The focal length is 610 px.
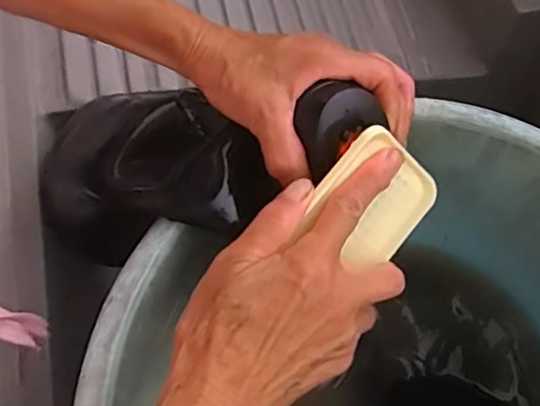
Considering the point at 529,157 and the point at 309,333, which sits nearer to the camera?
the point at 309,333

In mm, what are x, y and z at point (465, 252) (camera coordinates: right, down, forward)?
(159, 40, 479)

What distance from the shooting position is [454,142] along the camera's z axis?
38.3 centimetres

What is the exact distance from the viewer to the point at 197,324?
28.2cm

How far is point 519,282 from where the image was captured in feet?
1.48

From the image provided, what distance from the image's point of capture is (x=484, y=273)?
48.2 cm

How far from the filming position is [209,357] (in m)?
0.27

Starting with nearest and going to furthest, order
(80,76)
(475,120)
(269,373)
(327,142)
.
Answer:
(269,373) → (327,142) → (475,120) → (80,76)

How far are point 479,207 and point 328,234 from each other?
0.19 meters

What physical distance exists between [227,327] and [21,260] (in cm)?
22.0

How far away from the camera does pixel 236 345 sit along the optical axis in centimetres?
27.3

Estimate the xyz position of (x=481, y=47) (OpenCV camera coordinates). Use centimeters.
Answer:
(21.4, -15.8, 58.2)

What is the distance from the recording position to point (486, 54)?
1.903ft

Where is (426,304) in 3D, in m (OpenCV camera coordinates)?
(0.136, 0.088, 0.517)

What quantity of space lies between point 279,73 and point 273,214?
8.2 cm

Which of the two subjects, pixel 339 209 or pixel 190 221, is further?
pixel 190 221

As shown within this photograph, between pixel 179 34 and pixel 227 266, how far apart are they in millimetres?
131

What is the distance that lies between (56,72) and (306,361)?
0.33m

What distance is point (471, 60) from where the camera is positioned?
1.930 feet

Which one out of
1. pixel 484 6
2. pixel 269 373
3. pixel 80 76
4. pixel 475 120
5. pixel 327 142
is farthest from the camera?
pixel 484 6

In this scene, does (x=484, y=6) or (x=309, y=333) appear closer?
(x=309, y=333)

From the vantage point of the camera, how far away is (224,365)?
270 mm

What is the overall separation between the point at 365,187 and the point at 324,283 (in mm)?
54
